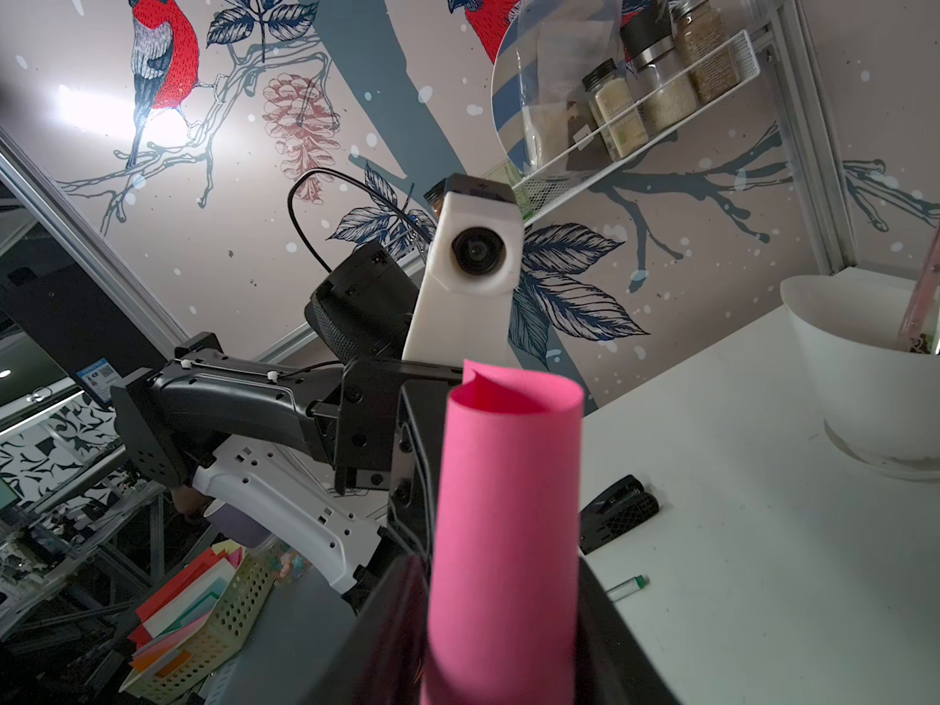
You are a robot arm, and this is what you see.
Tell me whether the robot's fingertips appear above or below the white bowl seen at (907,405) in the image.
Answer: below
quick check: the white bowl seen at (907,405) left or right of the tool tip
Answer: right
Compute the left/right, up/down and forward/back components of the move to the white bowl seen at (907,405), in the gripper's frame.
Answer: 0.330 m to the right, 0.088 m down, 0.199 m forward
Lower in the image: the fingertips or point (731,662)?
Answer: point (731,662)
